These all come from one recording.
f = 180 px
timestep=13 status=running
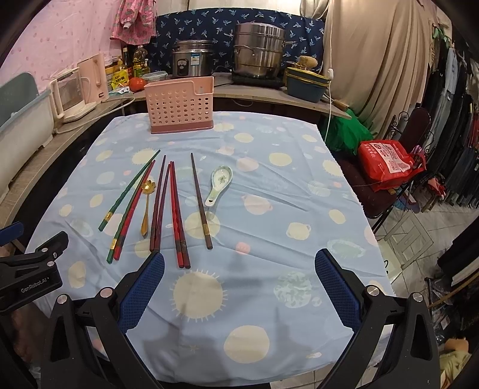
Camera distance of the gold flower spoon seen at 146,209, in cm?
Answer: 28.3 centimetres
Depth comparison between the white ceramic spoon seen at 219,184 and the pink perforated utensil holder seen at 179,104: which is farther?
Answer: The pink perforated utensil holder
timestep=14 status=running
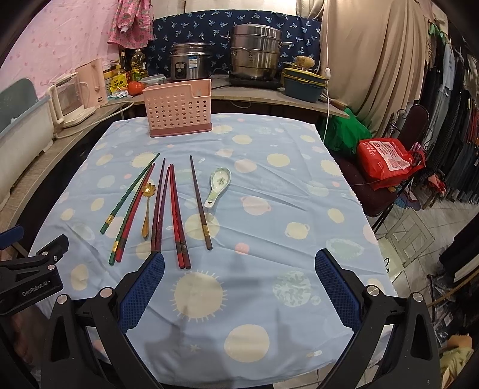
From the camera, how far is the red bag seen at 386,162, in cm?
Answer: 75.5 centimetres
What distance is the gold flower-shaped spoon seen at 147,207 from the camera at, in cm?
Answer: 29.6 centimetres
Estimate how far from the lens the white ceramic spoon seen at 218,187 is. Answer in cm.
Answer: 33.4 centimetres
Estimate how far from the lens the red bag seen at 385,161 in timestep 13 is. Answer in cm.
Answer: 76.1 centimetres
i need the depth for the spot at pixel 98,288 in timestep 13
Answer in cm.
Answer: 17.9 centimetres
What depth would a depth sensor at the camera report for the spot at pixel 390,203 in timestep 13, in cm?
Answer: 80.9 centimetres
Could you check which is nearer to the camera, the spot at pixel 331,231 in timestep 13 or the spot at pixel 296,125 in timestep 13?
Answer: The spot at pixel 331,231 in timestep 13
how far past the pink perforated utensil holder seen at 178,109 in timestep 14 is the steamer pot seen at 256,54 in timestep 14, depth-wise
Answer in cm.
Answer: 27.0 centimetres
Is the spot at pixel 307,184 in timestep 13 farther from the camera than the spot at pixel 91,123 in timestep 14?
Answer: No
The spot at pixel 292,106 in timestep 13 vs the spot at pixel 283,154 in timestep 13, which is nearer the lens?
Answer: The spot at pixel 283,154 in timestep 13
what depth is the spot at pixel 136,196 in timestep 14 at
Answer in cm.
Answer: 31.0 centimetres
